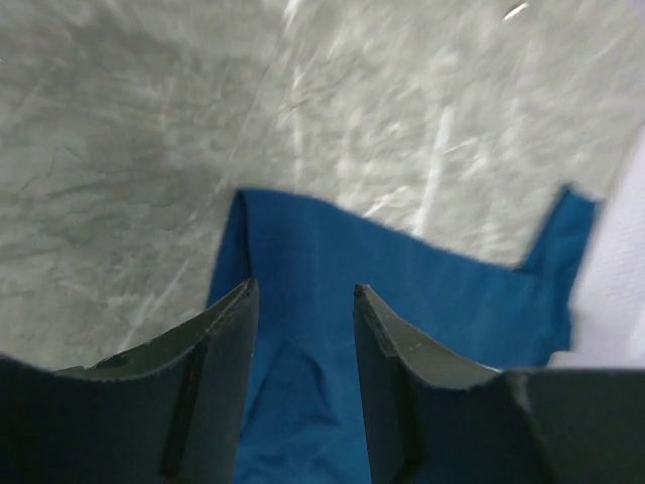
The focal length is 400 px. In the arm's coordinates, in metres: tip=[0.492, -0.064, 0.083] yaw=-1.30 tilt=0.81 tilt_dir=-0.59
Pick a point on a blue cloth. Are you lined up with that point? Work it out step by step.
Blue cloth: at (307, 251)
Spot straight below the gripper: (224, 237)
Error right in the image: about 0.051 m
Error up in the image: about -0.019 m
Image right, in the arm's axes = (cos(yaw), sin(yaw)) = (cos(-1.30), sin(-1.30)) = (0.267, -0.964)
Image up, in the arm's axes = (-sin(yaw), cos(yaw)) = (0.964, 0.267)
Move = error right * image right + error up * image up = 0.051 * (0.267, -0.964) + (-0.019) * (0.964, 0.267) = (-0.005, -0.054) m
New position = tip + move = (0.492, -0.064) + (-0.005, -0.054) = (0.487, -0.118) m
Distance to move = sqrt((-0.005)^2 + (-0.054)^2) = 0.054 m
Lined up (within 0.02 m)? 0.054 >= 0.02, so no
